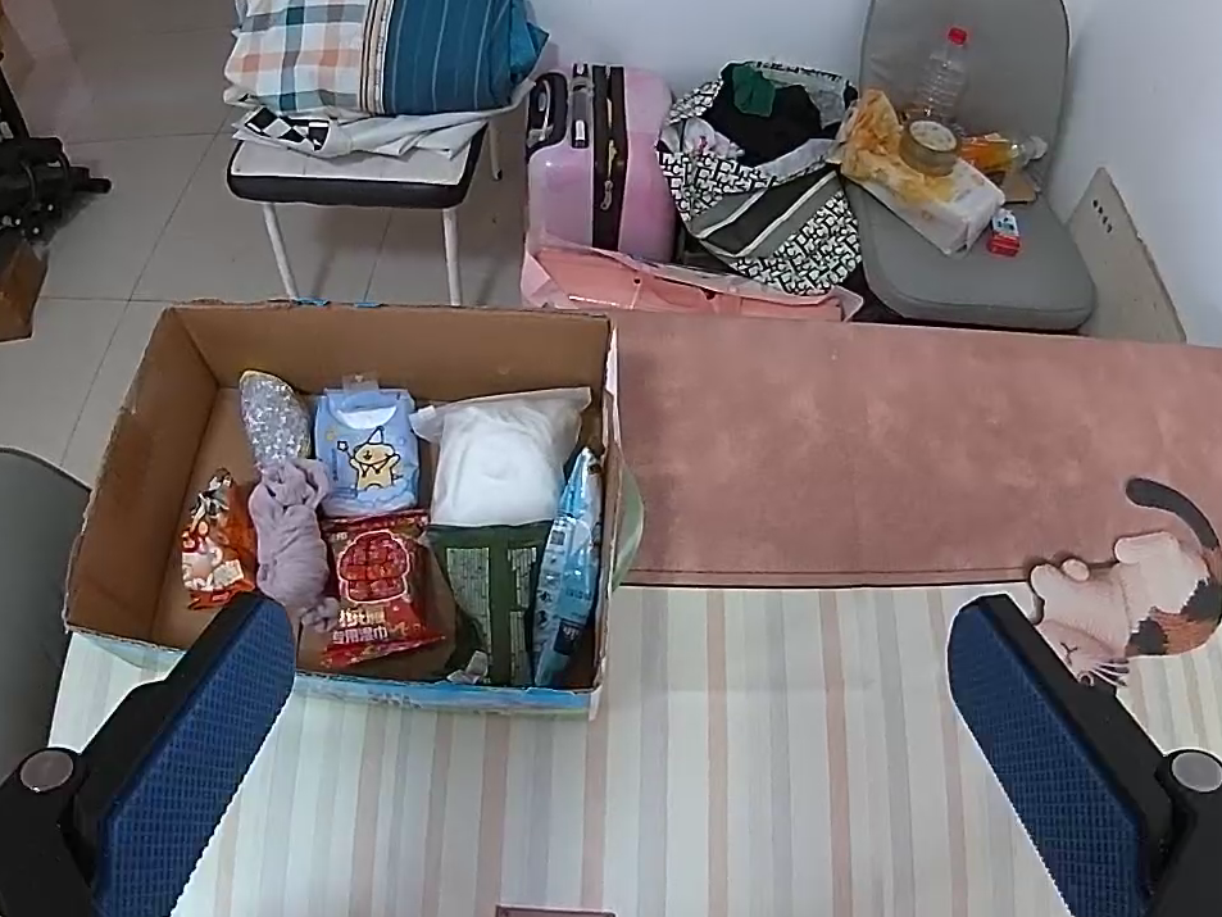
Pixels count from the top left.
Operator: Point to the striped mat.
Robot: 754,786
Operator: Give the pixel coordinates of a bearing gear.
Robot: This image doesn't seem to have a bearing gear in it.
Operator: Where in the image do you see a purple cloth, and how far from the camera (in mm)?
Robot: 292,530, 474 millimetres
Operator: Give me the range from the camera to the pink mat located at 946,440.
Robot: 615 millimetres
